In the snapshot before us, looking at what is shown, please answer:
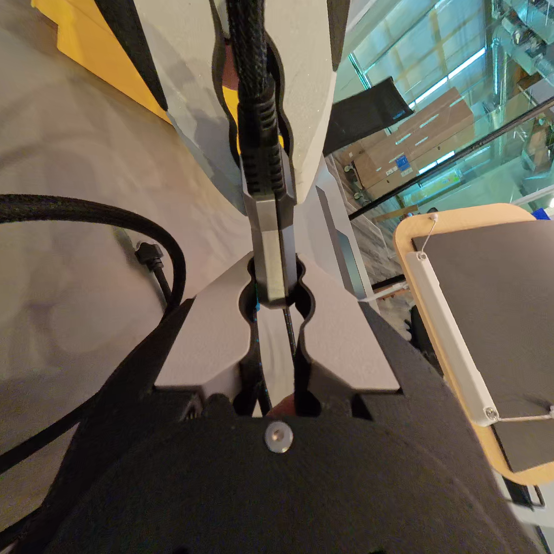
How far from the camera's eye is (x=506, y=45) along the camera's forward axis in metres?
3.756

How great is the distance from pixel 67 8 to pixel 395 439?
14.47 inches

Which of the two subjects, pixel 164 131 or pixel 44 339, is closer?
pixel 44 339

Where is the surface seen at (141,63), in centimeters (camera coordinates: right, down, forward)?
(-5.2, -8.1, 8.8)

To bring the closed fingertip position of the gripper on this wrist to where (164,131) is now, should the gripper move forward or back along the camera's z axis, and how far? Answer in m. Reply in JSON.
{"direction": "forward", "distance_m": 0.150}

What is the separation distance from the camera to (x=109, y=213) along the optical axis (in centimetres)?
8.0

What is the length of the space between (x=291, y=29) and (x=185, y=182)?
241mm

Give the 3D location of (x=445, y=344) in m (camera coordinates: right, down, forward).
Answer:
(0.207, 0.084, 0.286)

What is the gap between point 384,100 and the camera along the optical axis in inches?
43.87

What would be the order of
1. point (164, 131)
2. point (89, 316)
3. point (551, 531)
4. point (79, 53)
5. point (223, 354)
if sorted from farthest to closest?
1. point (551, 531)
2. point (164, 131)
3. point (79, 53)
4. point (89, 316)
5. point (223, 354)

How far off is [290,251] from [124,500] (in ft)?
0.280

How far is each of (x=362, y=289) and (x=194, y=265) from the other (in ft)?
1.576

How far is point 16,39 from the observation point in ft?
0.687

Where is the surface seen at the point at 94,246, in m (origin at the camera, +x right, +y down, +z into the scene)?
(-0.152, -0.025, 0.193)

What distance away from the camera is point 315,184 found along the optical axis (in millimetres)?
652

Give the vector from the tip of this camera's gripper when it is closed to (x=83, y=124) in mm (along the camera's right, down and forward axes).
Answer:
(-188, -133, 73)

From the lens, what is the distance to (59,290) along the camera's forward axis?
0.167 meters

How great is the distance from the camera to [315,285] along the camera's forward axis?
10.3cm

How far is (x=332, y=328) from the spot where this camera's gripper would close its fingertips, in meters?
0.081

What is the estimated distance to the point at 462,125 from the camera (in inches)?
114.78

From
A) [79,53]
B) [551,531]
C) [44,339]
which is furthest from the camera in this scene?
[551,531]

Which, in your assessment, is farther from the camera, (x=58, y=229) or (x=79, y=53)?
(x=79, y=53)

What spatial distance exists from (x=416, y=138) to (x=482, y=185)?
96.39 inches

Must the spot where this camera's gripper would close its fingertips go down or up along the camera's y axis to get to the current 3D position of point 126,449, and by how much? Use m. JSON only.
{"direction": "down", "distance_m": 0.052}

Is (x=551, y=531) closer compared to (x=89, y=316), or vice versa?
(x=89, y=316)

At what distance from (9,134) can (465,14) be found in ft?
23.032

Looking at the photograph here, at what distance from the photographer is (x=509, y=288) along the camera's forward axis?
31.8 centimetres
